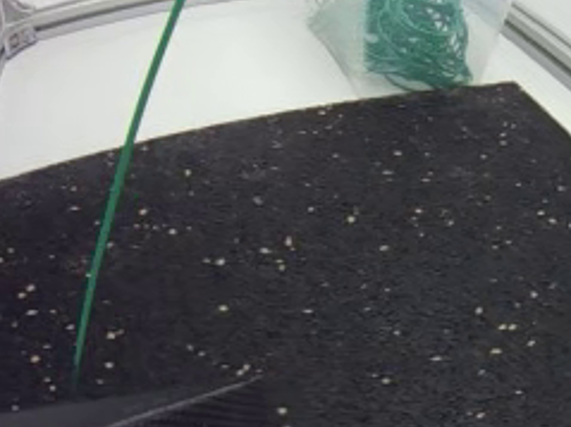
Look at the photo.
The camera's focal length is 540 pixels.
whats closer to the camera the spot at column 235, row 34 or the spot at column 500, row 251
the spot at column 500, row 251
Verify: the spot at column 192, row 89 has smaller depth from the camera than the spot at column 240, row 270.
no
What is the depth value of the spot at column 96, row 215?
417 millimeters
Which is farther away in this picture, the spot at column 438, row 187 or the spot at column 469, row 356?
the spot at column 438, row 187
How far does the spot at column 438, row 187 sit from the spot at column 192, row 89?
293 millimeters
